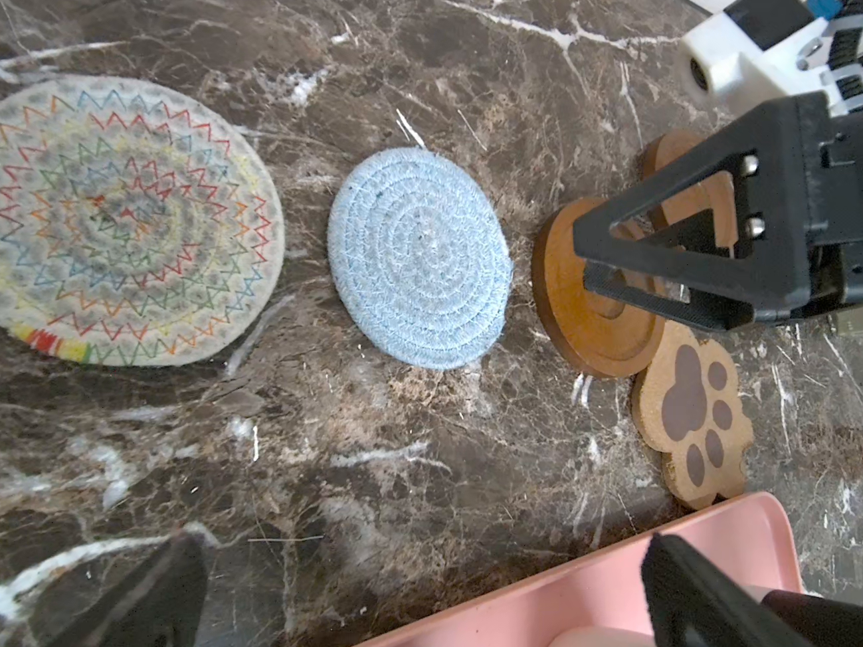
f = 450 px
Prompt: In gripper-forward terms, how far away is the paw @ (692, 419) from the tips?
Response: about 18.2 cm

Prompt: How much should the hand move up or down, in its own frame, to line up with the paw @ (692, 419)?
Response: down by 11.5 cm

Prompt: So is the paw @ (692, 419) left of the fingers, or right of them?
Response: right

